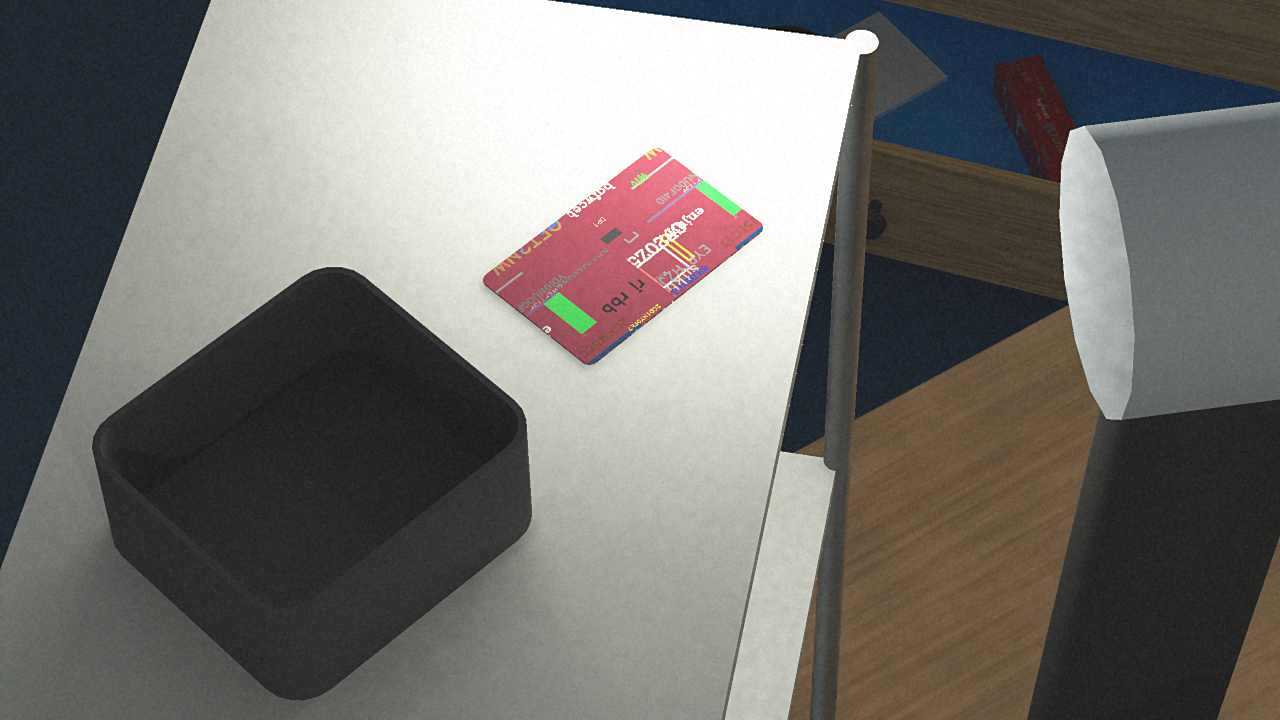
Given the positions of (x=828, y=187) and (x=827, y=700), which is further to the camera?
(x=827, y=700)

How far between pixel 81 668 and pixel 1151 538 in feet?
1.159

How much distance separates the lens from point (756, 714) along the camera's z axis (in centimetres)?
136.2

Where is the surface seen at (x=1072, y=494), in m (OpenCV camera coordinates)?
(0.222, 0.069, 1.753)

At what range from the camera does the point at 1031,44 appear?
2.924 metres

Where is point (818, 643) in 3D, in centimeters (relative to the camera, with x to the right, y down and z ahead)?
(8.0, 12.8, 154.2)

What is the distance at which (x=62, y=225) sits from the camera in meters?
2.999

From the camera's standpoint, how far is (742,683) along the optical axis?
137.1 cm

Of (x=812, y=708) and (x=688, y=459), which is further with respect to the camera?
(x=812, y=708)

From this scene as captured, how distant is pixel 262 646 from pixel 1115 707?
35.0 centimetres

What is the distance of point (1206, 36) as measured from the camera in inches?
105.79

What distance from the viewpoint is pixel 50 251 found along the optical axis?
2.981m

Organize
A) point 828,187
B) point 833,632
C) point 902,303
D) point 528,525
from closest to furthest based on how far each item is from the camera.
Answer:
point 528,525 < point 828,187 < point 833,632 < point 902,303

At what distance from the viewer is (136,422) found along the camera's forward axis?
1.085 metres

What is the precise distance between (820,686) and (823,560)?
10.0 cm

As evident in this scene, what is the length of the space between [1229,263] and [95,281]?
2.065 meters

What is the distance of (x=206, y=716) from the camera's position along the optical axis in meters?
1.064
